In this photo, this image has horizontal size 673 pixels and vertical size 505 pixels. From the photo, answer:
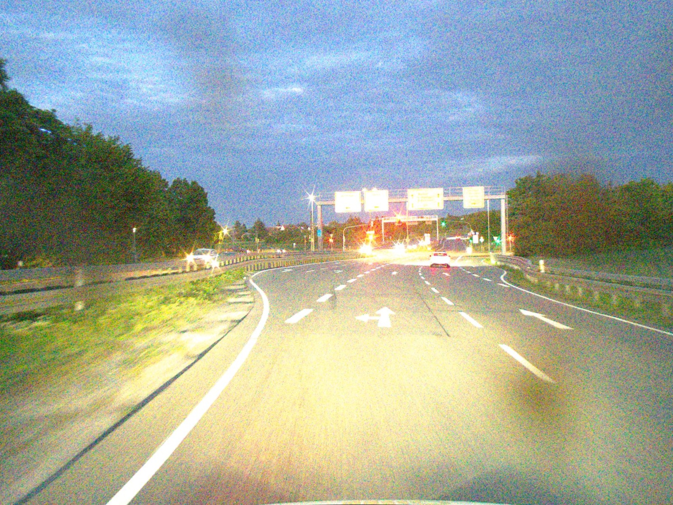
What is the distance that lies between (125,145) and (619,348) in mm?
46319

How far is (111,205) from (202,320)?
36996 millimetres

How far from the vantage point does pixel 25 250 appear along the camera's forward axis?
3939 centimetres

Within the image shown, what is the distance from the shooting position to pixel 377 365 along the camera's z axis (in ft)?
30.1

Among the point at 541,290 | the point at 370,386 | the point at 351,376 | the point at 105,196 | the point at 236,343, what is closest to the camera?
the point at 370,386

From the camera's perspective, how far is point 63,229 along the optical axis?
4429 centimetres

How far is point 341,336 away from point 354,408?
18.3 ft

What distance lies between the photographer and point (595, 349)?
1062 centimetres

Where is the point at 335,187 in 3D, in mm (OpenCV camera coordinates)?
(-128, -7251, 79894)

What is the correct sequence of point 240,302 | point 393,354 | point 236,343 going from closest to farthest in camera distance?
point 393,354 → point 236,343 → point 240,302

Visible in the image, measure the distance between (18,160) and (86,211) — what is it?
67.6 feet

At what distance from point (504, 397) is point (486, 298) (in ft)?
51.6

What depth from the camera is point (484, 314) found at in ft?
54.0

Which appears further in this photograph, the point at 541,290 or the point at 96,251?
the point at 96,251

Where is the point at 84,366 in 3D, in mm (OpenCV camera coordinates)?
(-3262, 1411, 8947)

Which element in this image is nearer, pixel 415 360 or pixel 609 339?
pixel 415 360

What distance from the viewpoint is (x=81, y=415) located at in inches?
262

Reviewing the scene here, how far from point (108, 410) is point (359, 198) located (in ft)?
240

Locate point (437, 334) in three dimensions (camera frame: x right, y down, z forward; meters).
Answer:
(1.83, 1.41, 12.22)

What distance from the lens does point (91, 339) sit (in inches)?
454

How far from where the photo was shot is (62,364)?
9.00m

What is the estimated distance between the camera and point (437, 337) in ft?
39.6

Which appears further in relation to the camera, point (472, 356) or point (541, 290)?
point (541, 290)
